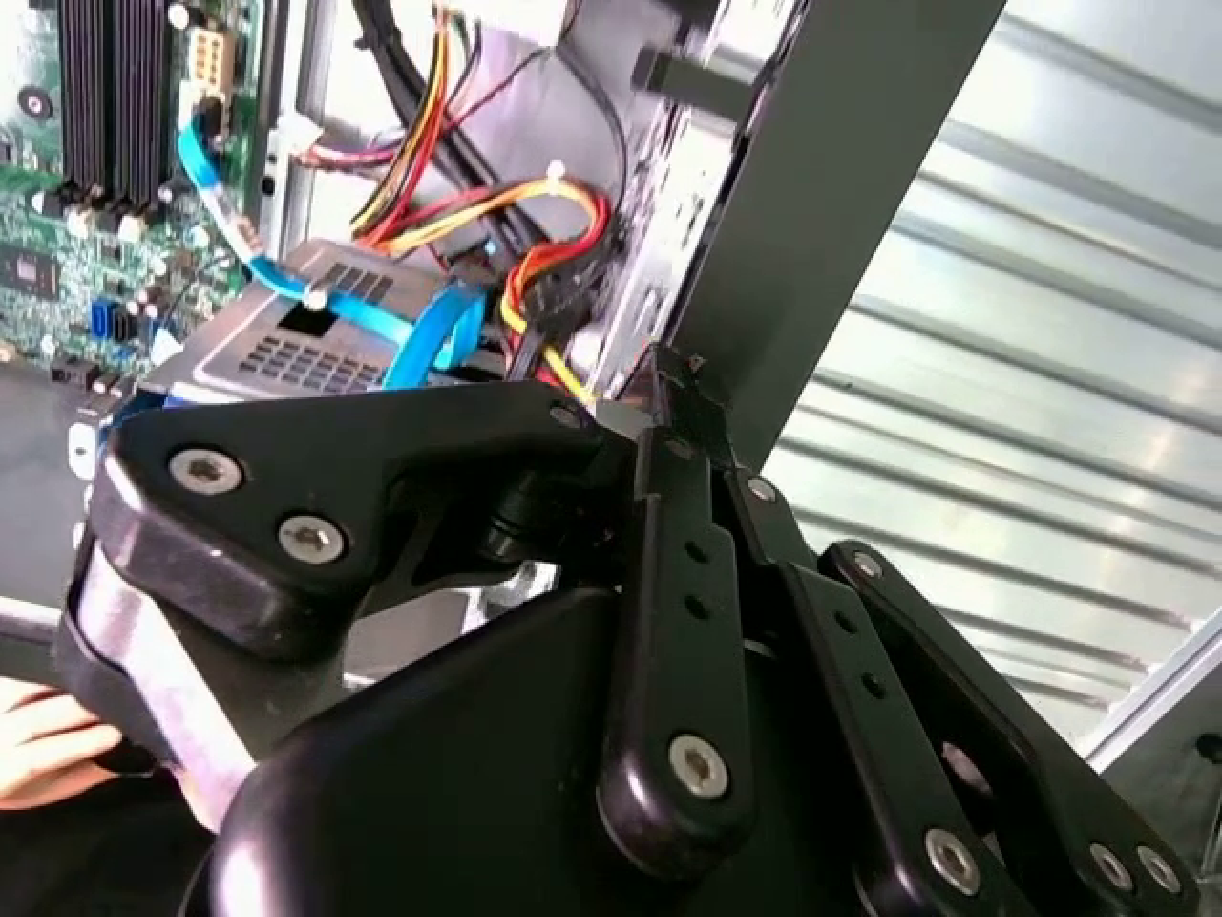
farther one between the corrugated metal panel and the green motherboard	corrugated metal panel
